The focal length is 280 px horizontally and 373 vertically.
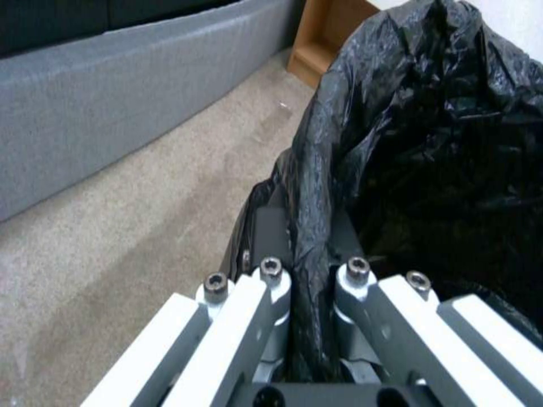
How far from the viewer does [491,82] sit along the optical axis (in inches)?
6.22

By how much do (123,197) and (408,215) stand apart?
0.489 m

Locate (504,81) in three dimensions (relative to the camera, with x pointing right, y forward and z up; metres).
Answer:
(0.133, 0.157, 0.052)

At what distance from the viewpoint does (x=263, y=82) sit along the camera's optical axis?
3.037ft

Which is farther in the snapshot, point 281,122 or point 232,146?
point 281,122

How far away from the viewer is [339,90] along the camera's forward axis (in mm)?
130

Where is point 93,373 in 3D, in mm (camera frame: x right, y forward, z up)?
(-234, 359, -169)

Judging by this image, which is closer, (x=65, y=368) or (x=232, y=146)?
(x=65, y=368)

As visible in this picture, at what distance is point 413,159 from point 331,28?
1.150m

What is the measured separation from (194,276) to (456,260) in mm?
391

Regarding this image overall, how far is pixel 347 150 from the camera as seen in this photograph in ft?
0.479

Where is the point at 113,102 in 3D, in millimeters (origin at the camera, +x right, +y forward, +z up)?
(-273, 475, 130)

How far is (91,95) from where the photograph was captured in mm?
434

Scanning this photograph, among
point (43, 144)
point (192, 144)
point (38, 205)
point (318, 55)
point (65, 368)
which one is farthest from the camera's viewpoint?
point (318, 55)

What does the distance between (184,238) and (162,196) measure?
0.285ft

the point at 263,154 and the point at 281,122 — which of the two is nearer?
the point at 263,154

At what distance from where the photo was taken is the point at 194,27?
57.9cm

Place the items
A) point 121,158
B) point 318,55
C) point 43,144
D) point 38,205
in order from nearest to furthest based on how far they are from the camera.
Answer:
point 43,144
point 38,205
point 121,158
point 318,55

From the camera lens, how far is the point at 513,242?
0.601 feet

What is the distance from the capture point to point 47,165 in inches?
16.76

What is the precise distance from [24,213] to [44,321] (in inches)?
5.99

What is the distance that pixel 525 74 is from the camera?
0.156 metres

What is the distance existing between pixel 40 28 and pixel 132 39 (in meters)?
0.137
